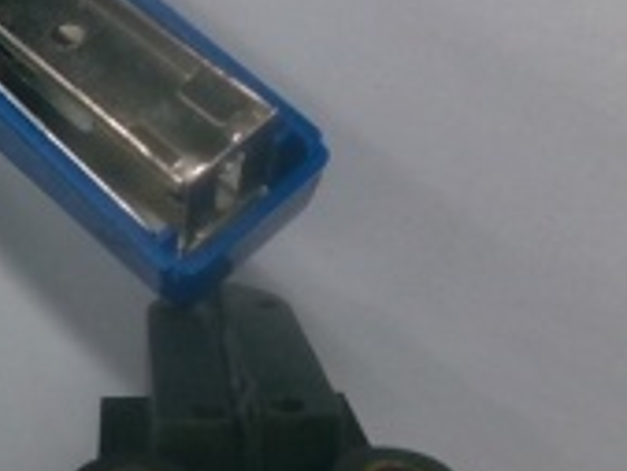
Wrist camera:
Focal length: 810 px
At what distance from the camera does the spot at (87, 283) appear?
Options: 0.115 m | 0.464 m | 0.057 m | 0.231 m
0.115 m
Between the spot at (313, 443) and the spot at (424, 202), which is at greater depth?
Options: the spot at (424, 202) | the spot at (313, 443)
the spot at (424, 202)
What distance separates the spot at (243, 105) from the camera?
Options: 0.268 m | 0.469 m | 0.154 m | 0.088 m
0.088 m
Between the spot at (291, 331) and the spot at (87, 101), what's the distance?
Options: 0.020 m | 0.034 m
0.034 m
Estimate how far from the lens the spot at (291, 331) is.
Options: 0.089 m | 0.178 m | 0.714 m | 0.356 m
0.089 m
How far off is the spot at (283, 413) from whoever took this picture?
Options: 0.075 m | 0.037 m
0.075 m
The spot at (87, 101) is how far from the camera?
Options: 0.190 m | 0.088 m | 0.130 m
0.088 m
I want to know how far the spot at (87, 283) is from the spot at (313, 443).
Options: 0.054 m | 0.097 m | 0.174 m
0.054 m
